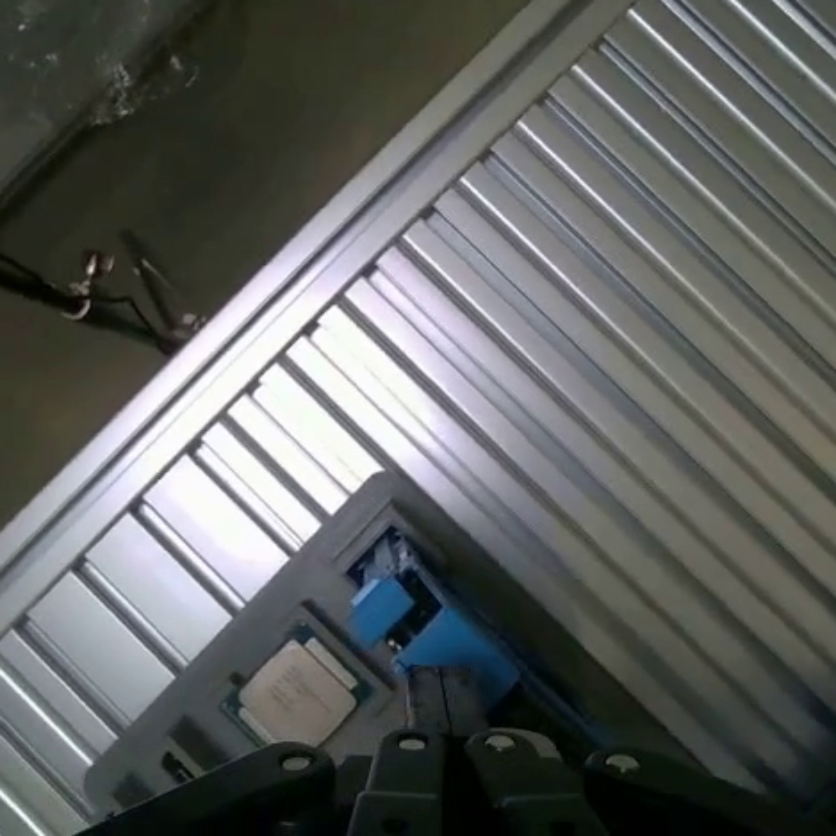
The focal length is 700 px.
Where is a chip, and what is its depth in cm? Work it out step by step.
Position in the image: (289, 694)
Edges: (261, 737), (336, 658)
Size in the image = √((336 - 261)² + (737 - 658)²) = 109 px
Physical size ≈ 4.8 cm
Distance from the camera = focal length · physical size / size in the image = 700 · 4.8 / 109 = 30.8 cm
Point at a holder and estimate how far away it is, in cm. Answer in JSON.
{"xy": [352, 524], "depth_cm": 32.7}
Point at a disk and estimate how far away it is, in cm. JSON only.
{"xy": [428, 639], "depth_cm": 17.2}
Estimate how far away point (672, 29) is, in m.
0.346
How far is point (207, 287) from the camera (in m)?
1.160
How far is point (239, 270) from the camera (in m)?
1.161
